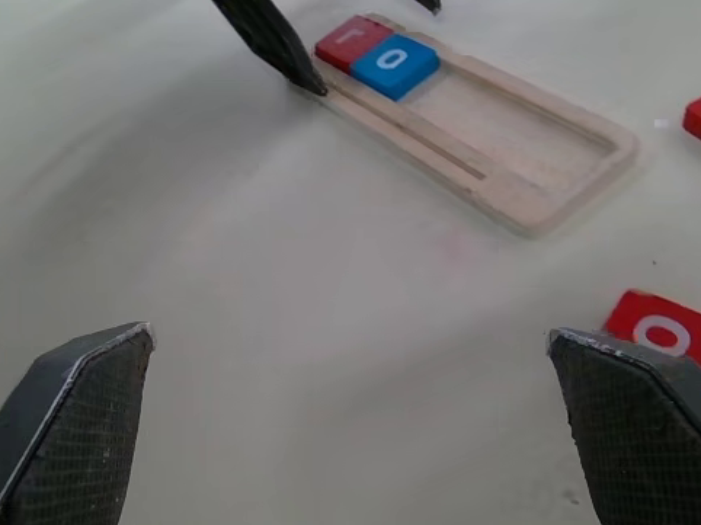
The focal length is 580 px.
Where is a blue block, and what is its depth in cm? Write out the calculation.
Location: (402, 63)
Edge pixels: (370, 86), (423, 45)
Span in the image = √((423 − 370)² + (86 − 45)²) = 67 px
Real span ≈ 3.3 cm
Distance from the camera = focal length × real span ÷ span in the image = 580 × 3.3 ÷ 67 = 28.6 cm
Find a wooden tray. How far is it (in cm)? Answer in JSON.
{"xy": [521, 151], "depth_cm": 22.3}
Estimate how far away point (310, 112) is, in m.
0.276
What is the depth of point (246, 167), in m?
0.269
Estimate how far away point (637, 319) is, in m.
0.166
